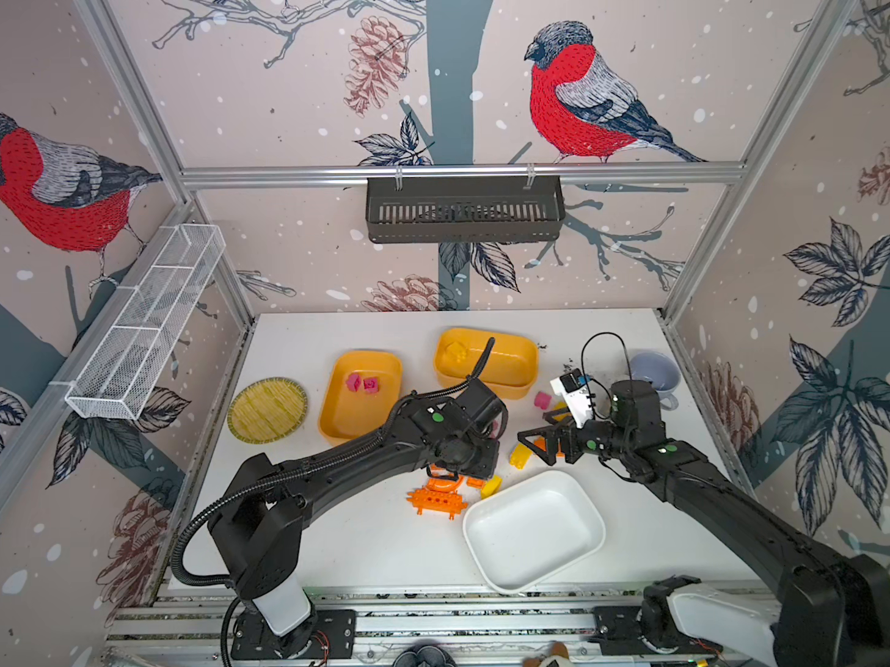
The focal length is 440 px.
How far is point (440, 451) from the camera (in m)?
0.581
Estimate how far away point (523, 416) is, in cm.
105.1
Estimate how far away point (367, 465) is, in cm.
51.0
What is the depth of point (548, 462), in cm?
73.8
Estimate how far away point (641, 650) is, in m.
0.724
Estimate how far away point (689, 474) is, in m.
0.573
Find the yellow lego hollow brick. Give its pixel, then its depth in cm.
(455, 350), 113.3 cm
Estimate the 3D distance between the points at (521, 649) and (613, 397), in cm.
44.3
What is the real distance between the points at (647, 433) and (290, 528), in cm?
50.8
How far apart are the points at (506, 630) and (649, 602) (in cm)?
24.3
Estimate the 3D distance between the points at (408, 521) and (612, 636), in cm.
40.1
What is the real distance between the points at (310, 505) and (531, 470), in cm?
59.7
